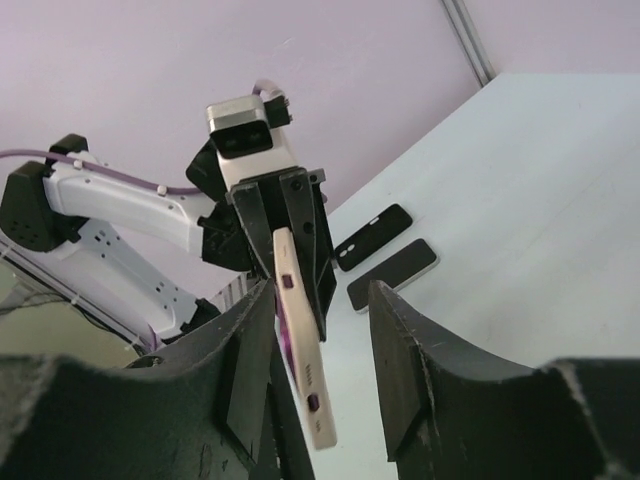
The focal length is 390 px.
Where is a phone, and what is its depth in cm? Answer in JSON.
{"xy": [416, 259], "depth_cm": 58.6}
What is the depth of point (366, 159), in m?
0.91
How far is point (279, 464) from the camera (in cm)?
47.7
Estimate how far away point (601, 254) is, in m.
0.42
